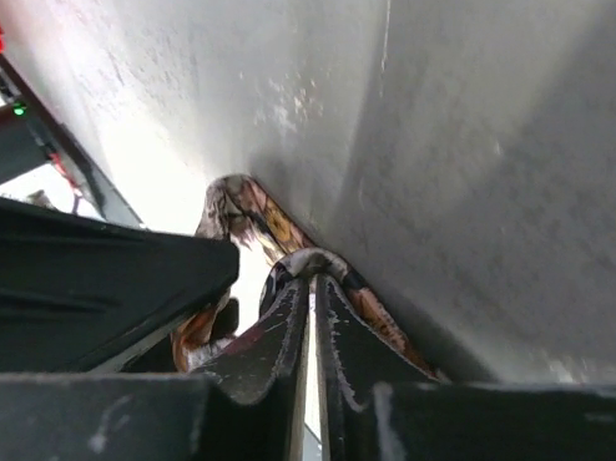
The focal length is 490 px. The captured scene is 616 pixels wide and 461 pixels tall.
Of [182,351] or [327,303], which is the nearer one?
[327,303]

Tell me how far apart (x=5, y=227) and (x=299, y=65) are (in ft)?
0.283

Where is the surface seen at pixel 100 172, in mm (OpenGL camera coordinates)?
(-166, 46, -393)

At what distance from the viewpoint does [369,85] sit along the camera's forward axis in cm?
9.2

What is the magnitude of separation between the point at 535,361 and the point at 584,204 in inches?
1.65

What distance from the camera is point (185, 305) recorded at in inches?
5.01

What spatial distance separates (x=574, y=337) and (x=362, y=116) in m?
0.057

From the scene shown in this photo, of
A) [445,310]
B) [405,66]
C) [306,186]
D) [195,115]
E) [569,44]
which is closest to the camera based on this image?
[569,44]

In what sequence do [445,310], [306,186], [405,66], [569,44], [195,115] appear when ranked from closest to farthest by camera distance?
[569,44] → [405,66] → [445,310] → [306,186] → [195,115]

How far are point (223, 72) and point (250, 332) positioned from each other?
0.074 metres

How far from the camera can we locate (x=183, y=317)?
0.129 metres

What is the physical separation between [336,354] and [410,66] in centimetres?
5.2

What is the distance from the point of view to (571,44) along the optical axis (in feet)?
0.192

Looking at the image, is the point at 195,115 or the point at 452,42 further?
the point at 195,115

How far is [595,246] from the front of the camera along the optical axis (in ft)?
0.235

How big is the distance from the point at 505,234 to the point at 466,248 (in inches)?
0.44

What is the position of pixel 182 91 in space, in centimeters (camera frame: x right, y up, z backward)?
(-4.3, 4.7, -16.6)

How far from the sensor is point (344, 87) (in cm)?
9.8

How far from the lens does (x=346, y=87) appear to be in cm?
9.7

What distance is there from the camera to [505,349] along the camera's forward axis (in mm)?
103

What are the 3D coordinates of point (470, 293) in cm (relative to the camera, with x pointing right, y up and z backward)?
(3.4, -1.3, -10.2)

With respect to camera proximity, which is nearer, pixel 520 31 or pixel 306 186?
pixel 520 31

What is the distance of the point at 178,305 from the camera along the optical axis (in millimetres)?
127
